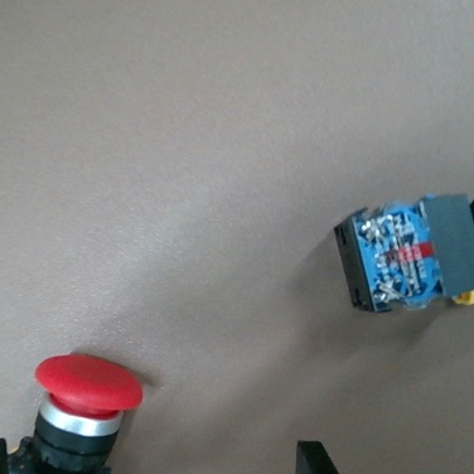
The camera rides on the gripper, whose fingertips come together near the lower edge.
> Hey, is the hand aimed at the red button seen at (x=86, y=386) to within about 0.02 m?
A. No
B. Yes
A.
